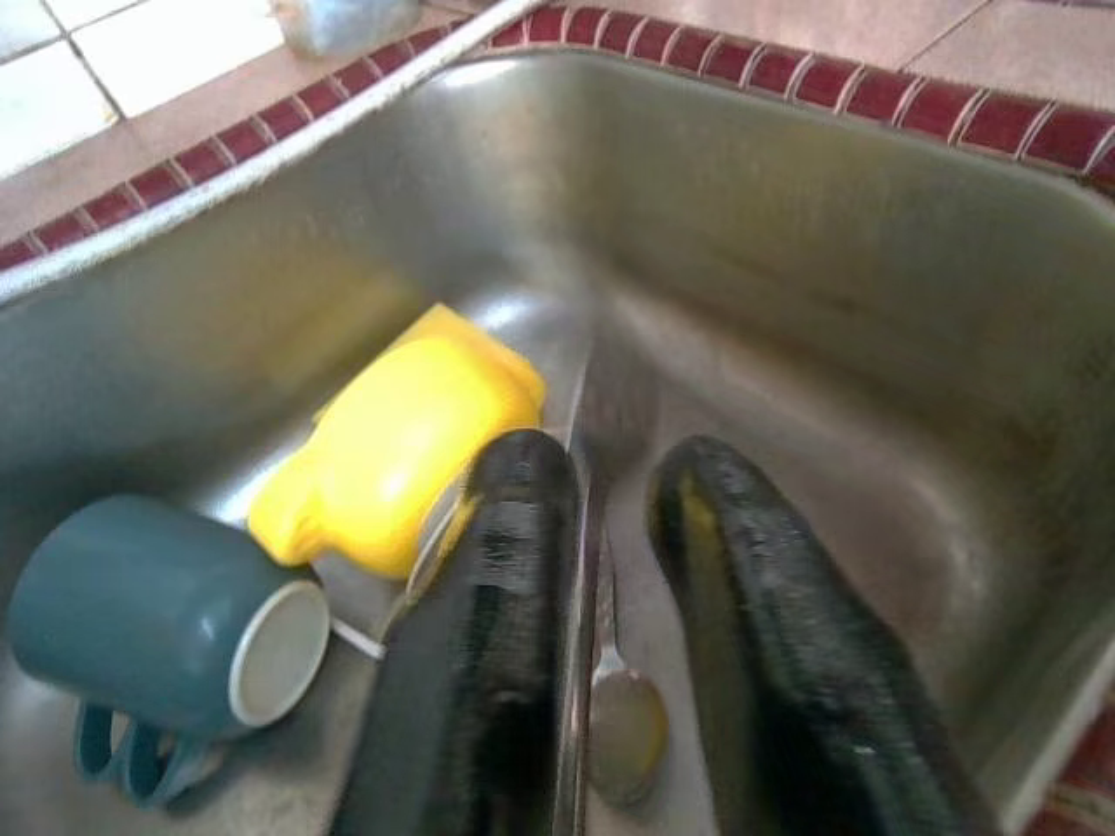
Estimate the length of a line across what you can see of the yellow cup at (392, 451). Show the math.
True span ~ 5.5 cm
Edge pixels: (333, 399), (442, 496)
Span in pixels = sqrt((442 - 333)**2 + (496 - 399)**2) = 146 px
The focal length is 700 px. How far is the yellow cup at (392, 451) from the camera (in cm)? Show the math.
Distance from the camera = focal length * true span / span in pixels = 700 * 5.5 / 146 = 26.4 cm
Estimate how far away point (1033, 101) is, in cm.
20.0
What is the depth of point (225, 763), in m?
0.290
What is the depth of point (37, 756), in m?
0.281
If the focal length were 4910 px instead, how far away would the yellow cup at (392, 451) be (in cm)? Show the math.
Distance from the camera = focal length * true span / span in pixels = 4910 * 5.5 / 146 = 185.0 cm
